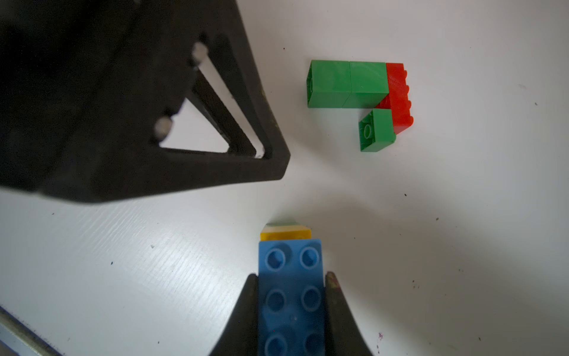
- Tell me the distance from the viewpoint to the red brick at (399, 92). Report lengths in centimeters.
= 20.6
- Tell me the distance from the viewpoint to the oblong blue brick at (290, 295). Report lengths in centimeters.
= 8.4
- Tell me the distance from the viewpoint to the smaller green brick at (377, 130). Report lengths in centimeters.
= 19.2
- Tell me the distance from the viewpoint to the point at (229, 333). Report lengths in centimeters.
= 6.6
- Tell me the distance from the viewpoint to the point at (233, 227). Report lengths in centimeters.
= 19.4
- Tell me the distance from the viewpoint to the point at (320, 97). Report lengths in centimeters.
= 20.6
